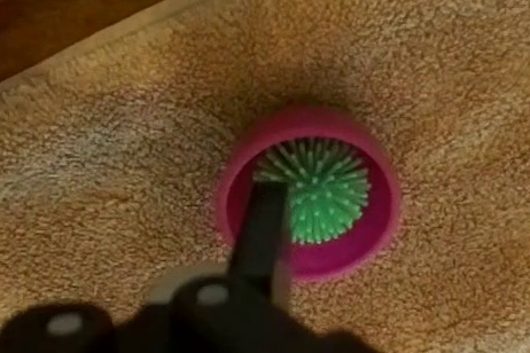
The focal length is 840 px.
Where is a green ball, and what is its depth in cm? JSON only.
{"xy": [318, 166], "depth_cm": 26.7}
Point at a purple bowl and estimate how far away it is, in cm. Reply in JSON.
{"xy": [322, 261], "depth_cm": 28.0}
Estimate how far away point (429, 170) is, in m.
0.306
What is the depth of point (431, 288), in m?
0.331
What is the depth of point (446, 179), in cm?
30.9
